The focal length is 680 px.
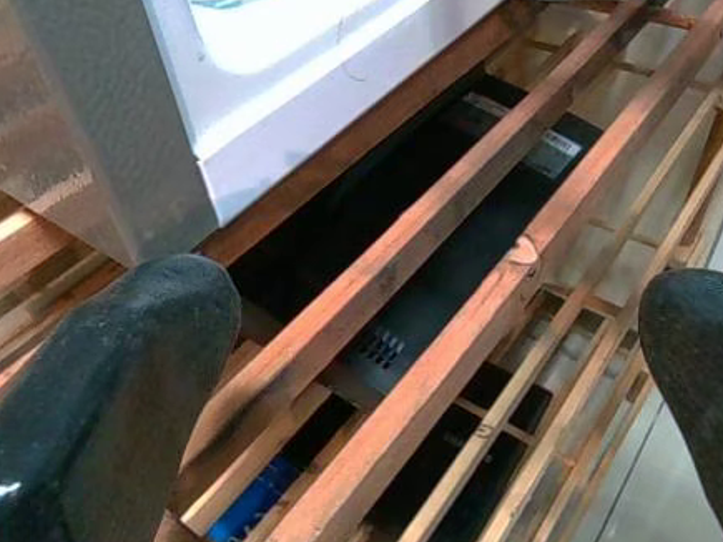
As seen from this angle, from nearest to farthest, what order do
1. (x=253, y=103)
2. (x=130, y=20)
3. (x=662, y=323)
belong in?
1. (x=662, y=323)
2. (x=130, y=20)
3. (x=253, y=103)

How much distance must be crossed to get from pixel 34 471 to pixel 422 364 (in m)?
0.098

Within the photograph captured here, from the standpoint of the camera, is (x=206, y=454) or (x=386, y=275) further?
(x=386, y=275)

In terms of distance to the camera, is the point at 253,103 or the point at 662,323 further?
the point at 253,103

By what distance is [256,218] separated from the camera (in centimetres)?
18.7

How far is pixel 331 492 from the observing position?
125 mm

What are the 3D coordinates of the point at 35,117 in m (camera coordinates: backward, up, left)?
(-0.134, 0.031, 0.065)

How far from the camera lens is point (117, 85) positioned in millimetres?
128

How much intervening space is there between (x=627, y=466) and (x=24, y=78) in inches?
32.47

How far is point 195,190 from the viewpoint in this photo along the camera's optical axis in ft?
0.515

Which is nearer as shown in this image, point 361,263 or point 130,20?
point 130,20

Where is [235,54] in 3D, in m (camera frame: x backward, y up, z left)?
(-0.161, 0.052, 0.031)

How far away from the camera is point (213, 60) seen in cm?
15.1

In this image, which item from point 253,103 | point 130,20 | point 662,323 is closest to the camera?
point 662,323

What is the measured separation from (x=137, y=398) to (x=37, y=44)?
0.244 feet

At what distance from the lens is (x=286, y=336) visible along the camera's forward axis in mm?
150

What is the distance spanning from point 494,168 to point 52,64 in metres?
0.124

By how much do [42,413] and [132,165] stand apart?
8.7cm

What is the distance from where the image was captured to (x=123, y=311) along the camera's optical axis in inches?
2.90

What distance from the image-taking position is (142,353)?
72mm

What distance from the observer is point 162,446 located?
8.3 cm

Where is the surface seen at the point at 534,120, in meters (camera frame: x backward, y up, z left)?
(-0.208, 0.047, -0.054)
